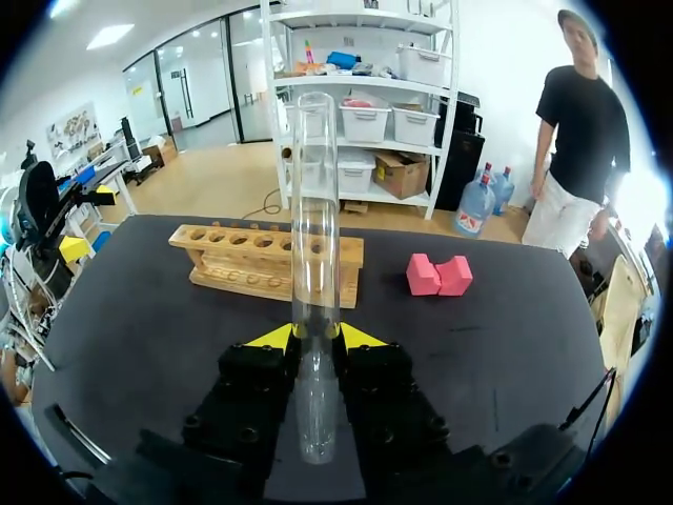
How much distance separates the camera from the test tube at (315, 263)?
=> About 9 cm.
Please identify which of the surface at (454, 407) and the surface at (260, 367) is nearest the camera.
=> The surface at (260, 367).
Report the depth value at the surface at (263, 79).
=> About 248 cm.
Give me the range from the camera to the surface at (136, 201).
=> About 216 cm.
